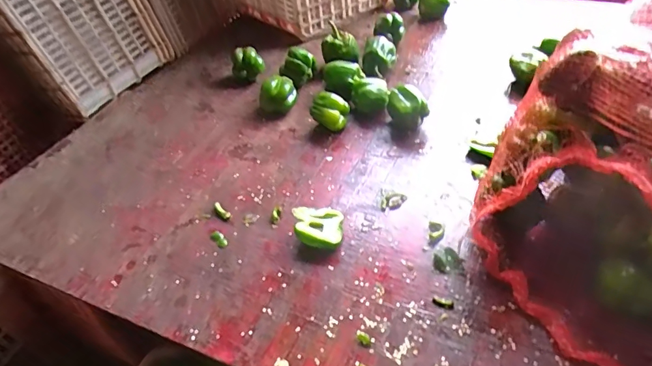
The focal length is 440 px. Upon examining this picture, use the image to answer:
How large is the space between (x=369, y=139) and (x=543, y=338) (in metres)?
0.45

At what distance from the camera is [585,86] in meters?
0.49

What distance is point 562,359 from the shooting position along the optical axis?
503 mm

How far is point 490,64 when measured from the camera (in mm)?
1012

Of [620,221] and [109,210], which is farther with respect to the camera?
[109,210]

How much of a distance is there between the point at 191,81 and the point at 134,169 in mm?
341

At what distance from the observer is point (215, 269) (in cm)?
65.0

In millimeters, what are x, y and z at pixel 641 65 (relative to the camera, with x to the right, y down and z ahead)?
(344, -129, 479)

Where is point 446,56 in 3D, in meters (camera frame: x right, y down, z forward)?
(0.291, -0.306, 1.058)

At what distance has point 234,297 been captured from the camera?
23.78 inches

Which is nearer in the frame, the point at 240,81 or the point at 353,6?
the point at 240,81

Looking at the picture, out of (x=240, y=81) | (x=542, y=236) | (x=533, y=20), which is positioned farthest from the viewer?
(x=533, y=20)

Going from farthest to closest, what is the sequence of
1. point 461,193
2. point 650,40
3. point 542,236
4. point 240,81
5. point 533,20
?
point 533,20
point 240,81
point 461,193
point 542,236
point 650,40

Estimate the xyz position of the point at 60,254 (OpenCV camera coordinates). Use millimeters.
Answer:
(-450, 121, 743)

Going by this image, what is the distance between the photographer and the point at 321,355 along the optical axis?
1.758 feet

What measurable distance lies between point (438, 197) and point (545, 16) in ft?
2.54

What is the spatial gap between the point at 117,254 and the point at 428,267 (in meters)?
0.48

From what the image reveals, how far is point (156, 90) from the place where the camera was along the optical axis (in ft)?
3.52

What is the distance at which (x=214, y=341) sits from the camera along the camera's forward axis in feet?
1.85

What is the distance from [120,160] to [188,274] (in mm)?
365

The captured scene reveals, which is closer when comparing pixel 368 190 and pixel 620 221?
pixel 620 221

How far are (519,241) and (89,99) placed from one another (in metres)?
0.97

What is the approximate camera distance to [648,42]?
50.2 cm
